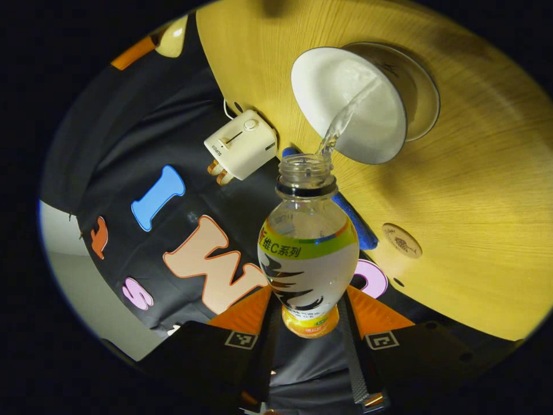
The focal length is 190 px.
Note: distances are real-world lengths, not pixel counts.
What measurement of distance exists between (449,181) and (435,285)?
301 millimetres

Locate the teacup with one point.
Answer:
[355,104]

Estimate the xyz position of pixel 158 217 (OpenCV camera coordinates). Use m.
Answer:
(-0.460, 0.036, 0.601)

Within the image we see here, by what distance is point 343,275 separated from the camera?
0.267 ft

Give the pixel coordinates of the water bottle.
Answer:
[307,253]

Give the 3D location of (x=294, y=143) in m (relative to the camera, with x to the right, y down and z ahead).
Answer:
(0.034, -0.153, 0.364)

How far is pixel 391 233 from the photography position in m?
0.279

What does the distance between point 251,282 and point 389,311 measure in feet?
1.862

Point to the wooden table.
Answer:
(489, 190)

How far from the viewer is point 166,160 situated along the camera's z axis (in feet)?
2.015

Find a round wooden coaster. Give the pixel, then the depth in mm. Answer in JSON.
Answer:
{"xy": [402, 240], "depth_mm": 259}

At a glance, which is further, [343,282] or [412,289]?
[412,289]

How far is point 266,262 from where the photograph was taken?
85 millimetres

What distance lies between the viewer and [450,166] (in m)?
0.093

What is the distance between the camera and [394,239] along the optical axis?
288 millimetres

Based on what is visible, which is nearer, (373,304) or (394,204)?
(373,304)

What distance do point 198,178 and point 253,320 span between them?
0.644m

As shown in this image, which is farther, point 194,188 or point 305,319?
point 194,188

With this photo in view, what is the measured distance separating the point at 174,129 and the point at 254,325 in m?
0.754

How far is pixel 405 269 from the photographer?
332 mm

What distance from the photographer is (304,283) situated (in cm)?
7.9
